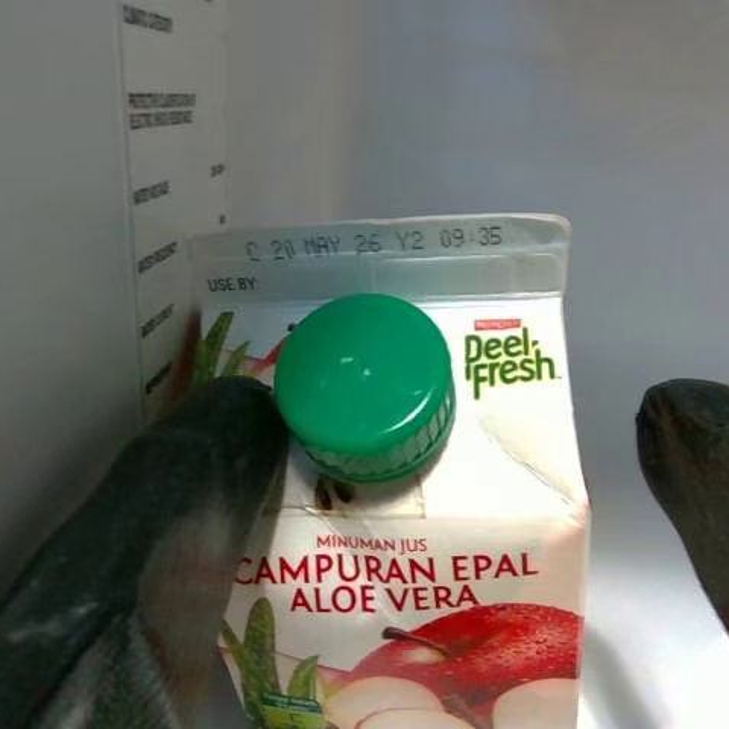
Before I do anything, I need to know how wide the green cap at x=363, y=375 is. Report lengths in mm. 24 mm.
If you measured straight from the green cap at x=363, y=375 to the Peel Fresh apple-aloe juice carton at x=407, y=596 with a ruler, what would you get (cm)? 3.6 cm.
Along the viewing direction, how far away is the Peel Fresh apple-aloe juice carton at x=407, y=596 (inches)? 3.7 in.
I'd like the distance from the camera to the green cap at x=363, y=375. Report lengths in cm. 8.5 cm.
